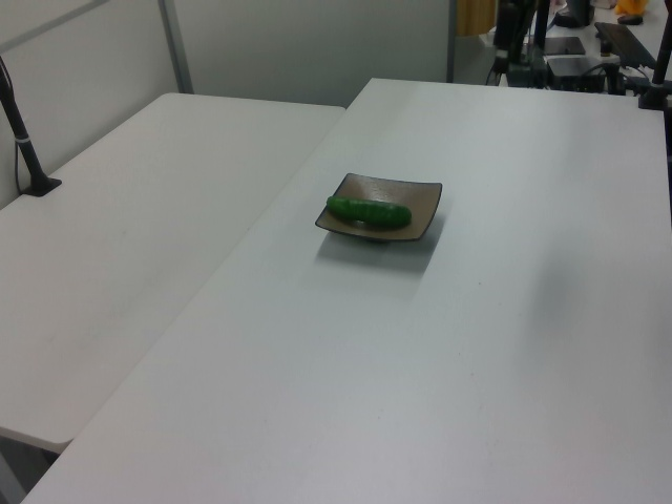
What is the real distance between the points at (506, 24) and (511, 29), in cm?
1.1
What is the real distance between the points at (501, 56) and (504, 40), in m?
0.032
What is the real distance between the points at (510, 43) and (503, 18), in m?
0.038
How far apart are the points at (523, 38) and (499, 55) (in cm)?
10.1
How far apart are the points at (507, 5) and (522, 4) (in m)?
0.038
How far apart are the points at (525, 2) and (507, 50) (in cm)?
7.6
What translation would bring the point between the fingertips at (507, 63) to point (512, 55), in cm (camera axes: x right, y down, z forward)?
1.7, -2.4, 3.3
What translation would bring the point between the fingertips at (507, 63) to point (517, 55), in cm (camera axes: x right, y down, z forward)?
2.4, -2.3, 3.0
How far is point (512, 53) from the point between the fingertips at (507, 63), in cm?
4.4
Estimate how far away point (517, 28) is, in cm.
96.1
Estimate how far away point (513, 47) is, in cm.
105.8
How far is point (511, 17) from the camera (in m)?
0.928
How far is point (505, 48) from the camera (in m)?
0.965
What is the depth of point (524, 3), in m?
0.961
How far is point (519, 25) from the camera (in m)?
0.961
